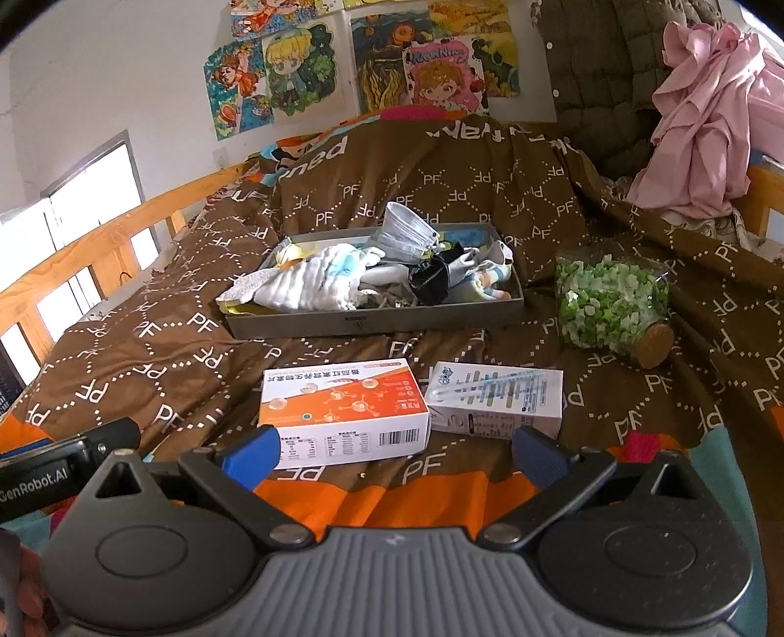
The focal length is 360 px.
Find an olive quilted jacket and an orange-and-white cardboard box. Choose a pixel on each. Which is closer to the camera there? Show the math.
Olive quilted jacket: pixel (593, 88), depth ≈ 60.8 cm
Orange-and-white cardboard box: pixel (342, 409), depth ≈ 26.6 cm
Depths: 26.6 < 60.8
Closer to the camera: orange-and-white cardboard box
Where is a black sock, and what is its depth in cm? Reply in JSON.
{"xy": [431, 281], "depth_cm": 37.6}
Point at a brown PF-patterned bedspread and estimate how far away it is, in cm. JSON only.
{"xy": [146, 353], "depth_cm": 32.8}
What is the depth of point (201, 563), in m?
0.043
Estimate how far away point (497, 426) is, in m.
0.277
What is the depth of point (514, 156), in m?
0.620
